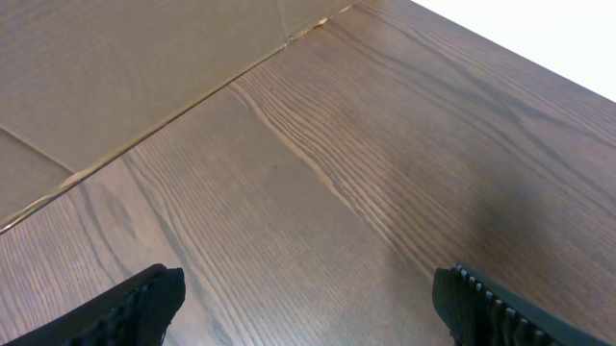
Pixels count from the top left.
Comparing how far the surface at (192, 194) and the surface at (242, 53) are from the camera, the farther is the surface at (242, 53).
The range from the camera to the surface at (599, 288) is 30.4 centimetres.
The range offset of the surface at (147, 134) beyond the surface at (463, 310) is 38.8 centimetres.
The surface at (463, 310) and the surface at (242, 53) are 48.7 centimetres apart.
From the surface at (192, 194) to the surface at (112, 125) it is 15.2 centimetres.
The camera is separated from the surface at (112, 125) by 42.7 centimetres.
The picture puts the surface at (251, 16) at a depth of 45.7 centimetres.
